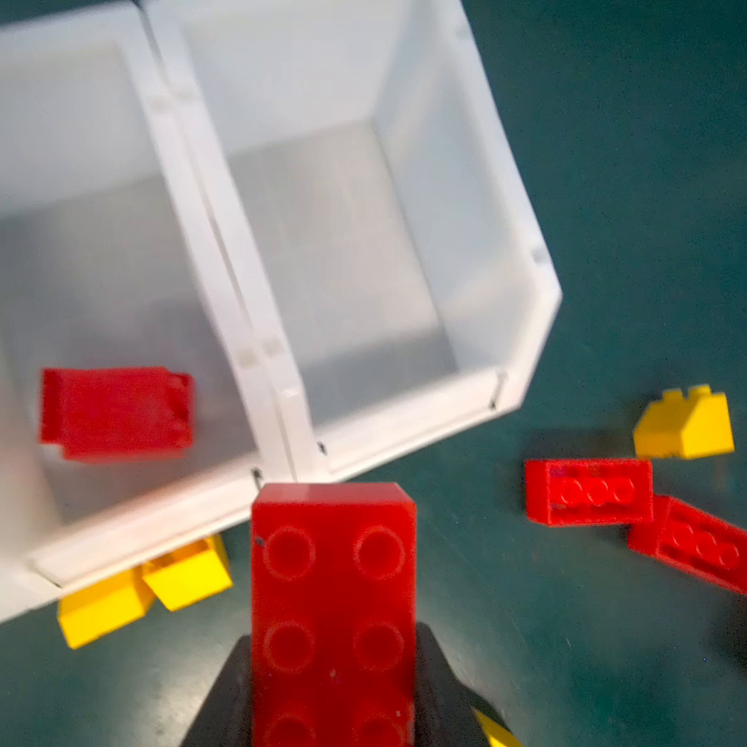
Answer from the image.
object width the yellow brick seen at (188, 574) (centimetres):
3.4
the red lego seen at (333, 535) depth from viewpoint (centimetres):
7.8
